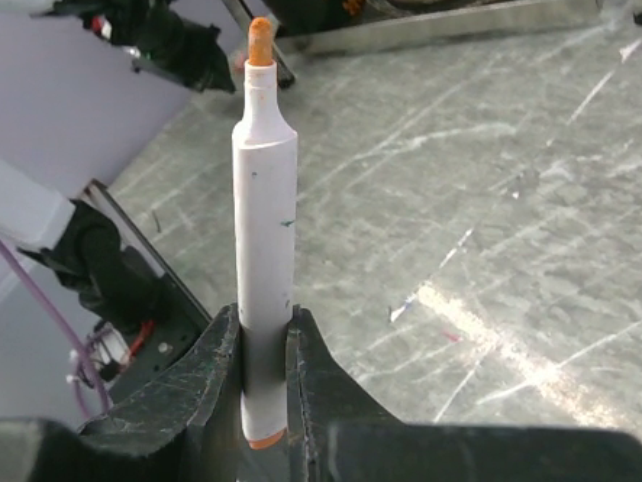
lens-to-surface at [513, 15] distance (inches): 21.5
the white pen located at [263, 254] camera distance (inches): 4.7
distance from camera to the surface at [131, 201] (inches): 29.8
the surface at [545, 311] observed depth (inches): 16.2
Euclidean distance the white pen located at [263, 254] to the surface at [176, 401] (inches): 1.7
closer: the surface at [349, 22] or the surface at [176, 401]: surface at [176, 401]
